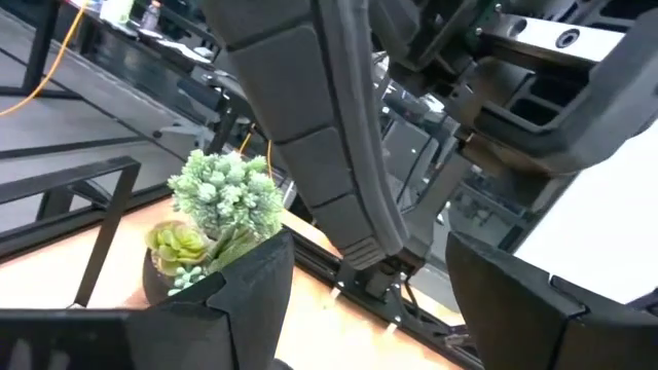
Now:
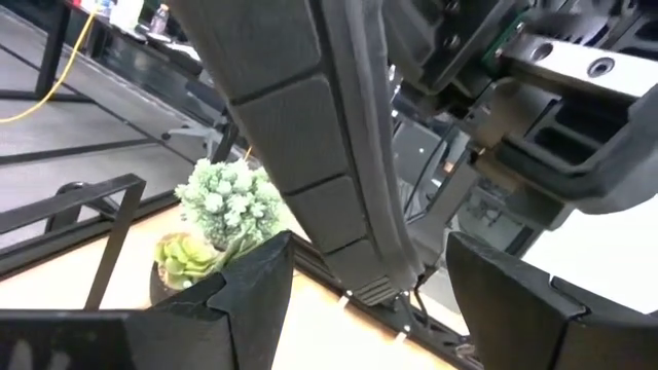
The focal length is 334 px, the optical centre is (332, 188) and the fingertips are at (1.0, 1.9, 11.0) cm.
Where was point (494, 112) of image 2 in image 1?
[476, 91]
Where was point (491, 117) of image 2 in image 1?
[474, 96]
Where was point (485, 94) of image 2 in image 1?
[467, 71]
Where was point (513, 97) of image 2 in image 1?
[493, 76]
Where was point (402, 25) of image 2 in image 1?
[390, 5]
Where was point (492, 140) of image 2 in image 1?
[474, 114]
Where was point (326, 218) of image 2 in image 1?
[314, 171]
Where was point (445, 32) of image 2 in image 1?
[430, 12]
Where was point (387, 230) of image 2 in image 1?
[372, 188]
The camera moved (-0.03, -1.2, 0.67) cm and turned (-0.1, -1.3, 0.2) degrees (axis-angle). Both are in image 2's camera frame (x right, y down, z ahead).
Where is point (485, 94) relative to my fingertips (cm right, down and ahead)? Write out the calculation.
Match in image 1: (467, 71)
Lens distortion: small
With the camera's turn undone = (467, 71) rotated by (0.1, 1.3, -0.2) degrees = (476, 69)
Disparity in y = 69 - 94 = -25 px
Pixels from centre = 69 - 188 = -119 px
Depth = (focal length · move down - pixels from centre · move ahead) / disparity = (334 · (-1.2) - (-119) · 0.67) / (-25) = (-400.8 - (-79.73)) / (-25) = -321.07 / (-25) = 12.8 cm
Right of the camera = (x - centre x) · depth / focal length = (485 - 332) · 12.8 / 334 = 5.9 cm
Down from the camera = (y - centre y) · depth / focal length = (94 - 188) · 12.8 / 334 = -3.6 cm
Offset = (right, down, depth) - fingertips = (5.9, -3.6, 12.8) - (1.0, 1.9, 11.0) = (4.9, -5.5, 1.8) cm
Between the fingers? no
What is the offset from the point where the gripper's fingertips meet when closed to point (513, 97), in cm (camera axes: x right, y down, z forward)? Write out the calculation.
Match in image 1: (493, 76)
Lens distortion: small
With the camera's turn undone = (493, 76) rotated by (0.1, 1.3, -0.2) degrees = (502, 73)
Disparity in y = 73 - 97 = -24 px
Pixels from centre = 73 - 188 = -115 px
Depth = (focal length · move down - pixels from centre · move ahead) / disparity = (334 · (-1.2) - (-115) · 0.67) / (-24) = (-400.8 - (-77.05)) / (-24) = -323.75 / (-24) = 13.5 cm
Right of the camera = (x - centre x) · depth / focal length = (513 - 332) · 13.5 / 334 = 7.3 cm
Down from the camera = (y - centre y) · depth / focal length = (97 - 188) · 13.5 / 334 = -3.7 cm
Offset = (right, down, depth) - fingertips = (7.3, -3.7, 13.5) - (1.0, 1.9, 11.0) = (6.3, -5.6, 2.5) cm
Between the fingers? no
